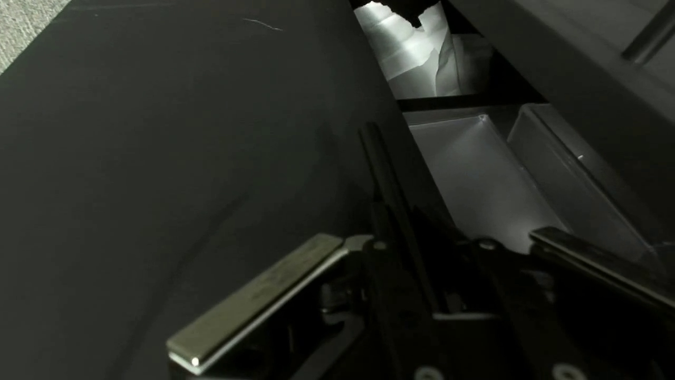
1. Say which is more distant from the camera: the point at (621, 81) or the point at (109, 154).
Between the point at (621, 81) and the point at (109, 154), the more distant from the lens is the point at (109, 154).
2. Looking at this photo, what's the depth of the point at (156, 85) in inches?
The camera sees the point at (156, 85) at a depth of 12.2 inches.
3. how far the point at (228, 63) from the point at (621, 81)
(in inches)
The actual distance between the point at (228, 63) and the point at (621, 81) is close to 11.4 inches.
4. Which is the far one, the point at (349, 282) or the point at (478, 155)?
As for the point at (349, 282) and the point at (478, 155), the farther away is the point at (478, 155).
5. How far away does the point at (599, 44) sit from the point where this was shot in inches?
The point at (599, 44) has a depth from the camera of 5.8 inches.
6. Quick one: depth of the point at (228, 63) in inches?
From the lens, the point at (228, 63) is about 13.1 inches away.
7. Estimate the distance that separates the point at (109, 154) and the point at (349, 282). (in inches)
The direct distance between the point at (109, 154) and the point at (349, 282) works out to 8.1 inches.
